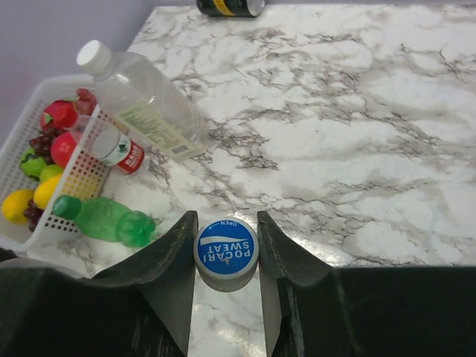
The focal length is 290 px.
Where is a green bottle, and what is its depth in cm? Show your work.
Position in the image: (105, 219)
Edge pixels: (53, 206), (153, 231)
Apparent size = sqrt((153 - 53)^2 + (231 - 206)^2) = 103 px
Physical size: about 15.7 cm
Depth = focal length * physical size / apparent size = 290 * 15.7 / 103 = 44.2 cm
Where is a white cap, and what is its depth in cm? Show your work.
Position in the image: (94, 56)
Edge pixels: (82, 46), (105, 68)
Apparent size = sqrt((105 - 82)^2 + (68 - 46)^2) = 32 px
Physical size: about 4.1 cm
Depth = focal length * physical size / apparent size = 290 * 4.1 / 32 = 37.2 cm
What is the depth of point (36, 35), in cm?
63.1
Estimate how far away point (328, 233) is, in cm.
37.6
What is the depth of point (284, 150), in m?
0.449
